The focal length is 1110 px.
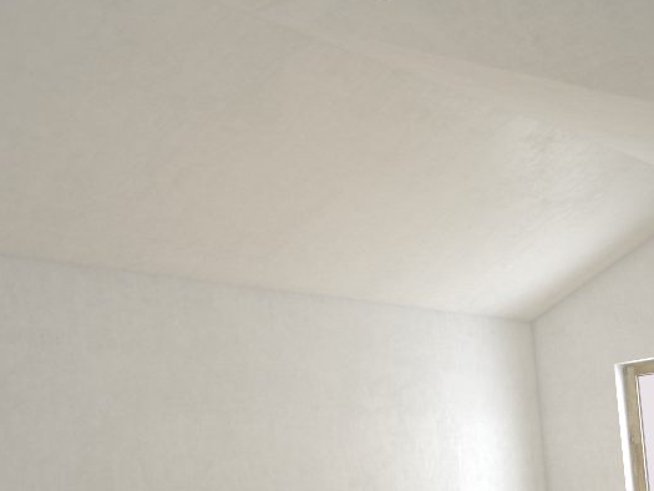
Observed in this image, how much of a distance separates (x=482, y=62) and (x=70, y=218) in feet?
9.75

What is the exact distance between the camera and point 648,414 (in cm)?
1120

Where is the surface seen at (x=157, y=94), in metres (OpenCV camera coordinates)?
(-0.99, -0.87, 6.89)

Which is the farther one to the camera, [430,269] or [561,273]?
[561,273]

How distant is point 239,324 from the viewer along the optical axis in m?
9.11

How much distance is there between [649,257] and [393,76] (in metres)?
4.84

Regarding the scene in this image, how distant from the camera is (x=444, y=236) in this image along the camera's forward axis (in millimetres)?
9680

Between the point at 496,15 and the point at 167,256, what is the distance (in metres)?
3.39

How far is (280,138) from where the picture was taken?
7678mm

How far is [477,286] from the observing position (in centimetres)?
1082

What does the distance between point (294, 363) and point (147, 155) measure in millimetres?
2742

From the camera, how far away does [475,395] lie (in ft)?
36.6

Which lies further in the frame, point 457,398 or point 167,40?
point 457,398

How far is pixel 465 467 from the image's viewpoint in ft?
35.4

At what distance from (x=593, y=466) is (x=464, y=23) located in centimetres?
652

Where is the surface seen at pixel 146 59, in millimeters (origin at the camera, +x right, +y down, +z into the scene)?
(-1004, -1025, 6612)

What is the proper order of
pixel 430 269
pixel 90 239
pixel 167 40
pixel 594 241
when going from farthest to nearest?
1. pixel 594 241
2. pixel 430 269
3. pixel 90 239
4. pixel 167 40

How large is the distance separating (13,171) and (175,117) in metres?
1.02

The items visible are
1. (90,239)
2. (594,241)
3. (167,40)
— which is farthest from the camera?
(594,241)

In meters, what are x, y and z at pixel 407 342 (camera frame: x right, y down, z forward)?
(0.77, 0.92, 10.57)

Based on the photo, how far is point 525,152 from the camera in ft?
29.2

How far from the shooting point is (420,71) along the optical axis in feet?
24.1

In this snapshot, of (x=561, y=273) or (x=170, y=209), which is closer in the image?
(x=170, y=209)
